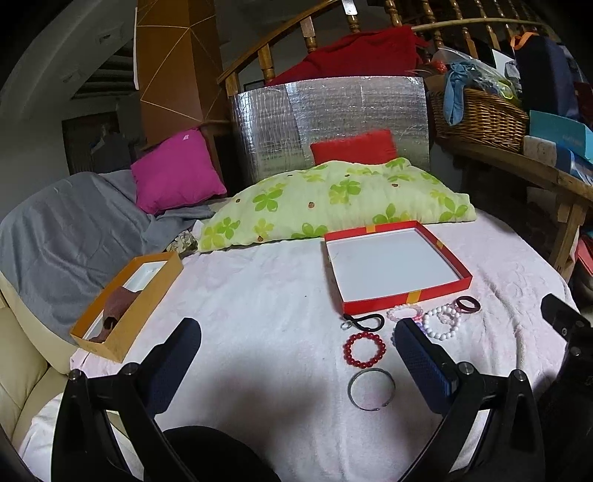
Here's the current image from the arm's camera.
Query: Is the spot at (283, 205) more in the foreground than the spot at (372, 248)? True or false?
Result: false
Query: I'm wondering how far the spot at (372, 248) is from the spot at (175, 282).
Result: 52.4 cm
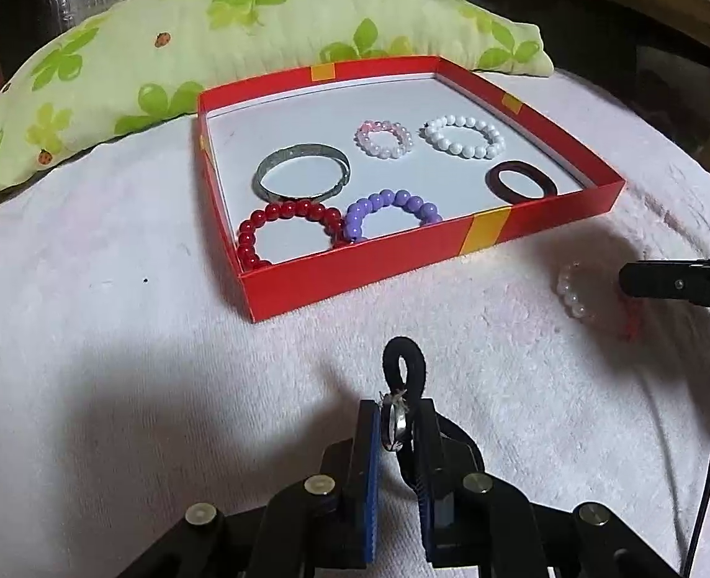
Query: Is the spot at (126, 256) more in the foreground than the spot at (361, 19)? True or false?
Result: true
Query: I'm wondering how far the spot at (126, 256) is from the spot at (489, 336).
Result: 21.4 cm
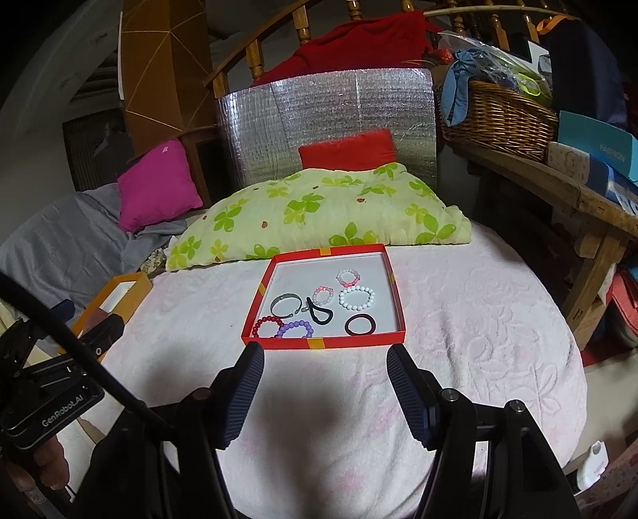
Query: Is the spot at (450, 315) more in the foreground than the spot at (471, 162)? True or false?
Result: true
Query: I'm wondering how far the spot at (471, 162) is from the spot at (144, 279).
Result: 137.0 cm
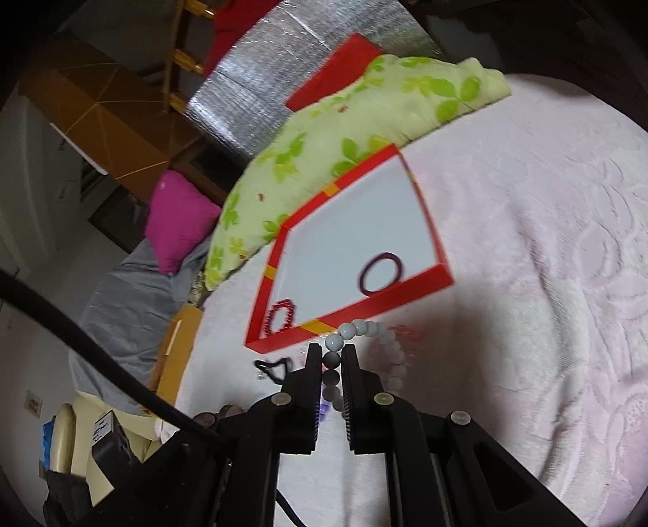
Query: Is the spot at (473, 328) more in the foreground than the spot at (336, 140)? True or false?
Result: true
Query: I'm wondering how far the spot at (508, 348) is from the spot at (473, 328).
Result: 3.2 cm
